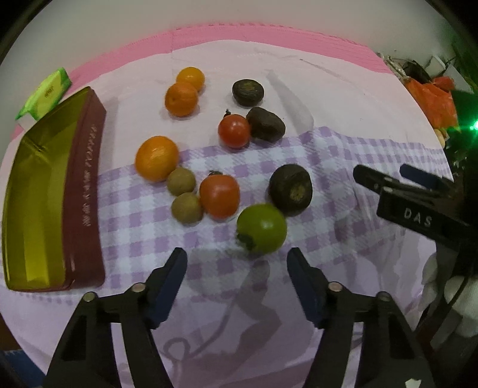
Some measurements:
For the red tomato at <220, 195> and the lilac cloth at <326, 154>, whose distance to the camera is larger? lilac cloth
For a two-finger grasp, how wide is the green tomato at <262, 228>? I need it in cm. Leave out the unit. 4
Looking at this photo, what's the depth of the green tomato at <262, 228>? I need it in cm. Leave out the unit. 12
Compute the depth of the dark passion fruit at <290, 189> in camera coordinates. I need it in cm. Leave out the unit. 14
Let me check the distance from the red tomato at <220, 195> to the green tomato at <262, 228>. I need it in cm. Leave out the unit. 4
